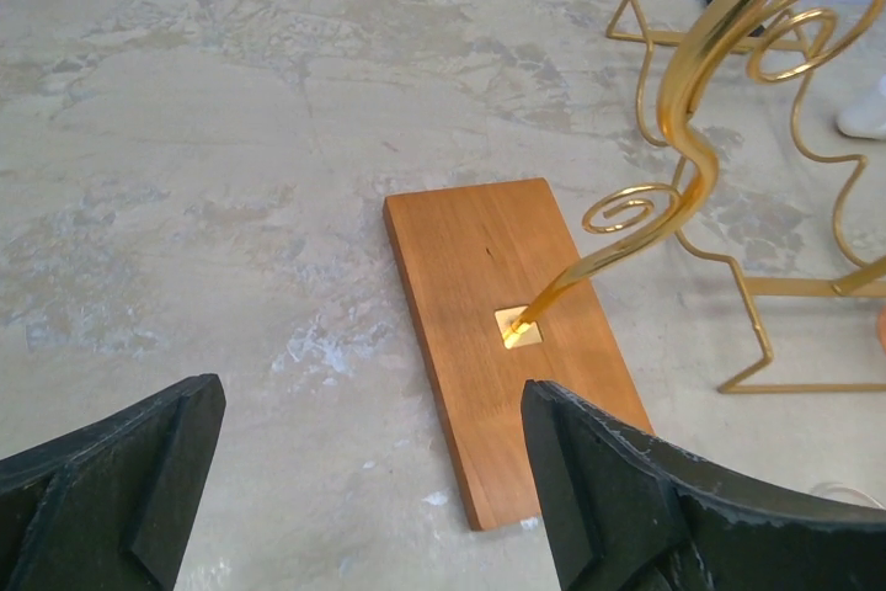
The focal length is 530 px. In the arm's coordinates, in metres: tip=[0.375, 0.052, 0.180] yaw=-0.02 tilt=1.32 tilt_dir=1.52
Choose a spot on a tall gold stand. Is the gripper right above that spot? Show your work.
Tall gold stand: at (718, 40)
Going straight down, the gripper lands at: (343, 476)
Gap right in the image ≈ 0.084 m
Gap up in the image ≈ 0.078 m
Image right, in the arm's axes = (cos(yaw), sin(yaw)) = (cos(-0.02), sin(-0.02)) = (1.000, -0.020)
Image up, in the arm's axes = (-sin(yaw), cos(yaw)) = (0.020, 1.000)
Move = gap right × image right + gap up × image up = 0.084 × (1.000, -0.020) + 0.078 × (0.020, 1.000) = (0.086, 0.076) m
New position = tip + move = (0.375, 0.052) + (0.086, 0.076) = (0.461, 0.128) m
Distance to move = √(0.086² + 0.076²) = 0.115 m
Lined up (within 0.02 m)? 0.115 ≥ 0.02, so no
